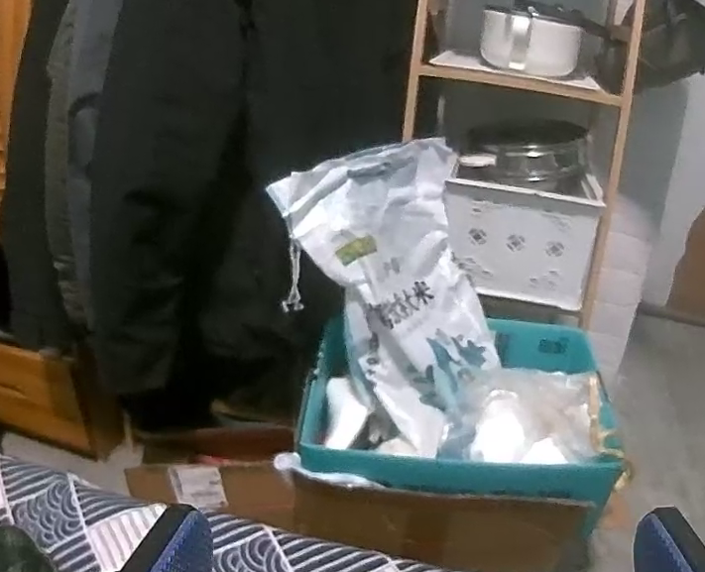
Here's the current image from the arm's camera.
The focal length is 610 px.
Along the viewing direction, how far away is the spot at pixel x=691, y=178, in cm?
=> About 145.7 centimeters
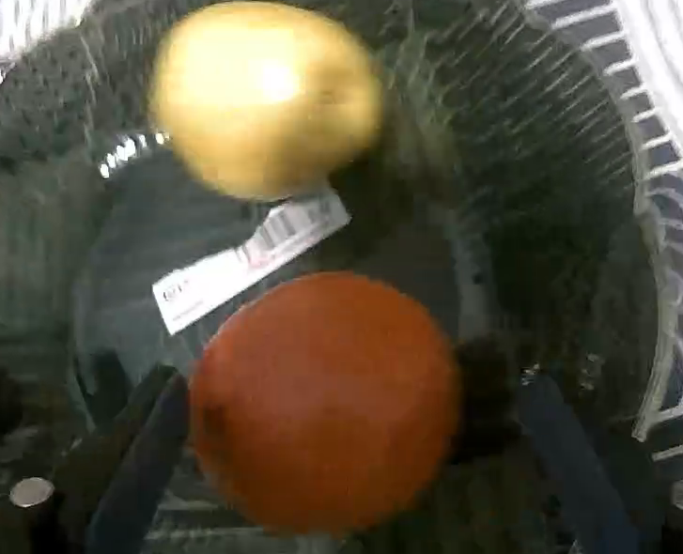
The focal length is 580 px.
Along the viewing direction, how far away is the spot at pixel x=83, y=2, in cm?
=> About 25.0 centimeters
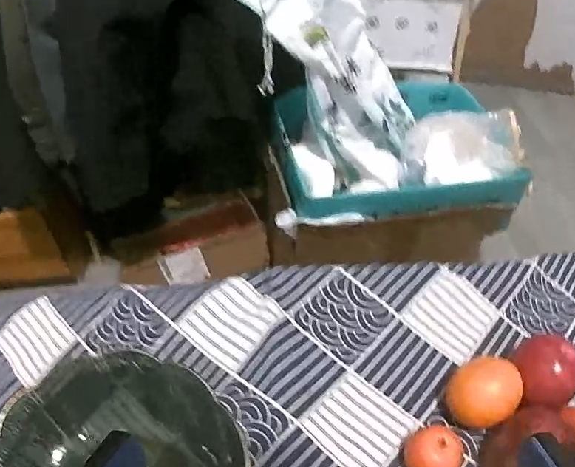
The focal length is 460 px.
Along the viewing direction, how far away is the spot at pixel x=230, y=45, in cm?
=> About 58.2 centimeters
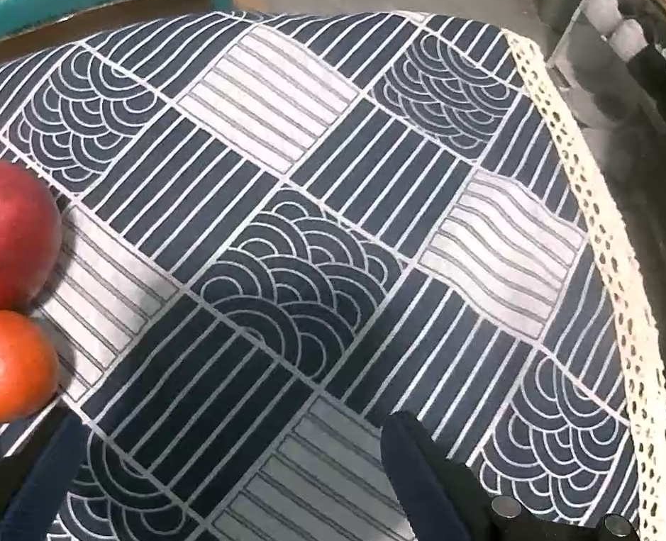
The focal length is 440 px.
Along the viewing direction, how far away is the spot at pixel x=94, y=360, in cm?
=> About 16.5 centimeters
